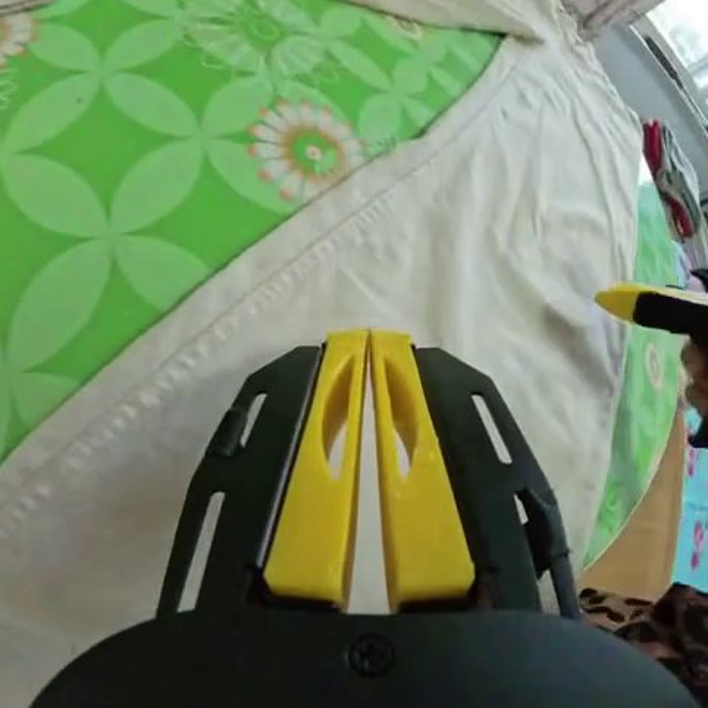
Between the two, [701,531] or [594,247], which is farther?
[701,531]

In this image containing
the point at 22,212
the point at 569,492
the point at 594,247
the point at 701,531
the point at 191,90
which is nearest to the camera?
the point at 22,212

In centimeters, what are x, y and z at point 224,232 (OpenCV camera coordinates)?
(-7.0, -6.5, 21.1)

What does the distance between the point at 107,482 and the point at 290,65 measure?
29.2cm

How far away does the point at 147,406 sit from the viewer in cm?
17.4

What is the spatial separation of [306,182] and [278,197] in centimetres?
2.4

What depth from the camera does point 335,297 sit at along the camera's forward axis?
235 mm

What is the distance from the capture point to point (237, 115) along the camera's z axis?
0.229 metres

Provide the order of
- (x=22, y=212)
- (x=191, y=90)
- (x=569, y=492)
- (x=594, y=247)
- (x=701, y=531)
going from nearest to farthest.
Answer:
(x=22, y=212) → (x=191, y=90) → (x=569, y=492) → (x=594, y=247) → (x=701, y=531)

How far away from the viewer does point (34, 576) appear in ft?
0.432

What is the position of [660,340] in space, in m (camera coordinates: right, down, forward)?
(0.430, -0.016, 0.488)

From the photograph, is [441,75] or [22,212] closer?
[22,212]

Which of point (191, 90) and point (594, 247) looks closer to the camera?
point (191, 90)

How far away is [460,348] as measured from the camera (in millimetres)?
274

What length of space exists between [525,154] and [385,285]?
0.264 m

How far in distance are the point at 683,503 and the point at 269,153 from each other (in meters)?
1.711

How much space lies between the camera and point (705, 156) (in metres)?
2.168

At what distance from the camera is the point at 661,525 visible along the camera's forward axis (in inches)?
42.24

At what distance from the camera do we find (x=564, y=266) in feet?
1.214

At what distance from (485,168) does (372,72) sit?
0.425 feet

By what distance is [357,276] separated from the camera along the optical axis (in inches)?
9.67

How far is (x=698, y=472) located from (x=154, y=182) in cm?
197.8

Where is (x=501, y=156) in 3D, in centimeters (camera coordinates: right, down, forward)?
(14.3, -19.0, 35.8)
